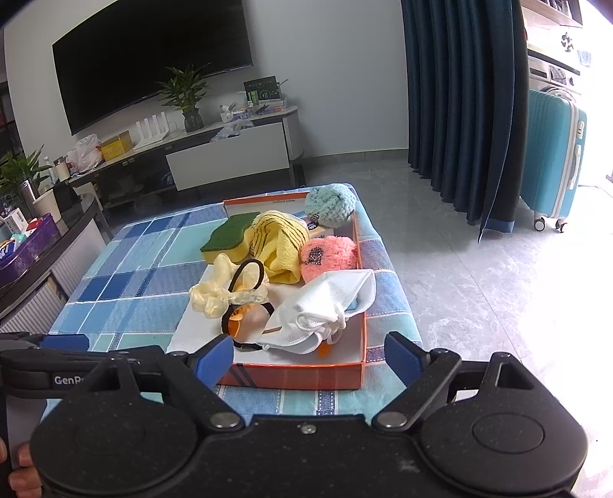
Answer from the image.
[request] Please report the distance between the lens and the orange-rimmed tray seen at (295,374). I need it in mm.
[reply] About 239 millimetres.
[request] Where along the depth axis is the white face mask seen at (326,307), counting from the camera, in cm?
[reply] Close to 25 centimetres.
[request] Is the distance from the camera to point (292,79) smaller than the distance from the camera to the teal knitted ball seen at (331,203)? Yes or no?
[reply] No.
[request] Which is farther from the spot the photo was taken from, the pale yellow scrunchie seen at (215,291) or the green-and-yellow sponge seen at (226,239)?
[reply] That's the green-and-yellow sponge.
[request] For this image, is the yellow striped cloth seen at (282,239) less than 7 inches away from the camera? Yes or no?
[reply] No.
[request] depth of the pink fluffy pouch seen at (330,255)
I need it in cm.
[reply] Estimated at 32 centimetres.
